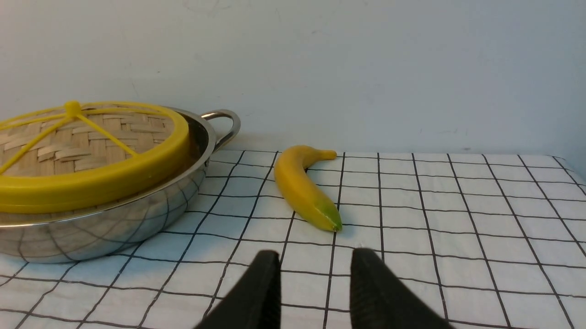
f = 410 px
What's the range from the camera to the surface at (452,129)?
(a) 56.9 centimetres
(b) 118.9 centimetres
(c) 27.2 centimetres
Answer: a
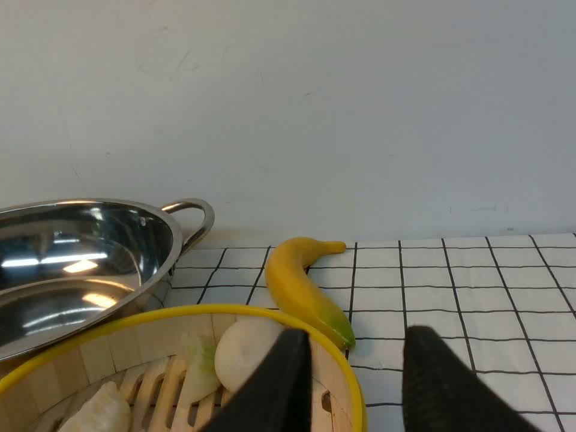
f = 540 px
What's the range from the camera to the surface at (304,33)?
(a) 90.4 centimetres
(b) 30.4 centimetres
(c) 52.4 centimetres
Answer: c
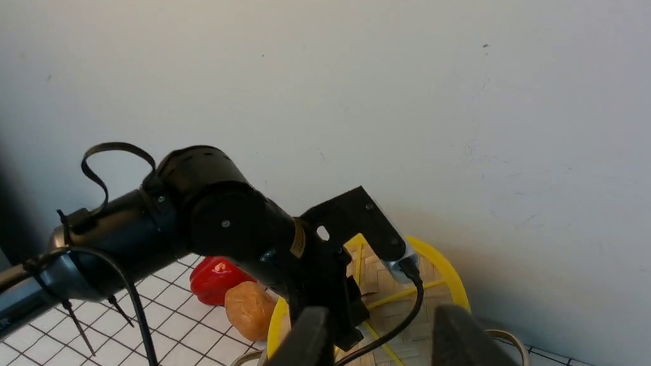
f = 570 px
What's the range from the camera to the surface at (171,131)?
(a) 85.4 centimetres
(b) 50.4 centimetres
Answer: a
